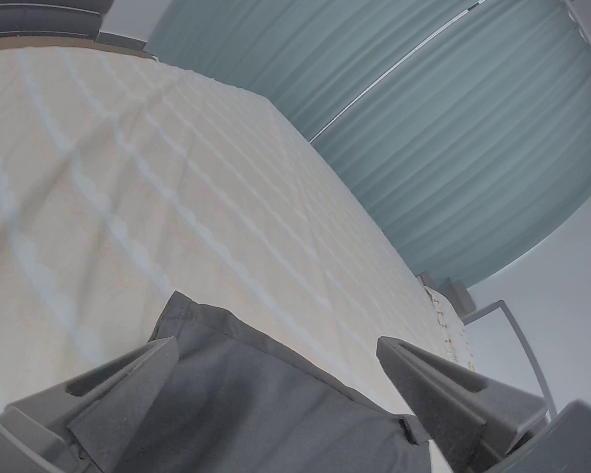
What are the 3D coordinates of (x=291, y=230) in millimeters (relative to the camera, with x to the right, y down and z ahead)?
(-6, -10, 377)

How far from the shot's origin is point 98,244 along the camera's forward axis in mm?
129

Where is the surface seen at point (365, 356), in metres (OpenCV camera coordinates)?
(0.120, 0.199, 0.329)

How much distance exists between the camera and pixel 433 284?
1572mm

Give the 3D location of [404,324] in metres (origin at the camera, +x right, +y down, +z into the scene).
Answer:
(0.322, 0.255, 0.580)

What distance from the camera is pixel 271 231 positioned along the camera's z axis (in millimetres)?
326

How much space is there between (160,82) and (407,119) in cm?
131.6

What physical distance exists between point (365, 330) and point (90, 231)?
0.42 meters

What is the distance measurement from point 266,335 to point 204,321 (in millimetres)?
64

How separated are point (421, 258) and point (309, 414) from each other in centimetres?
164.2

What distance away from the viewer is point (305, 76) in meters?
1.16

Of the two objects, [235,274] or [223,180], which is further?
[223,180]

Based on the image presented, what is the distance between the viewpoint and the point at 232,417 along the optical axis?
5.04 inches

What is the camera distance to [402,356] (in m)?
0.07

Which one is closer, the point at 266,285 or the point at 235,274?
the point at 235,274

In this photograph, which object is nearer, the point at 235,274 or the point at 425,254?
the point at 235,274

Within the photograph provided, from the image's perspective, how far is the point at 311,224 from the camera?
0.46 m

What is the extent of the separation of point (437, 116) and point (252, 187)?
1354 millimetres

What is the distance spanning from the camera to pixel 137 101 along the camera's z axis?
24.7cm

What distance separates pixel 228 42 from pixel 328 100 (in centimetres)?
81.5

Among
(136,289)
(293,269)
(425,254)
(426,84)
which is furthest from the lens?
(425,254)

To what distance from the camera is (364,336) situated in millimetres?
362

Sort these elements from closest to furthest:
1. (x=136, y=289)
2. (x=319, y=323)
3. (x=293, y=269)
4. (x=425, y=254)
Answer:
(x=136, y=289), (x=319, y=323), (x=293, y=269), (x=425, y=254)
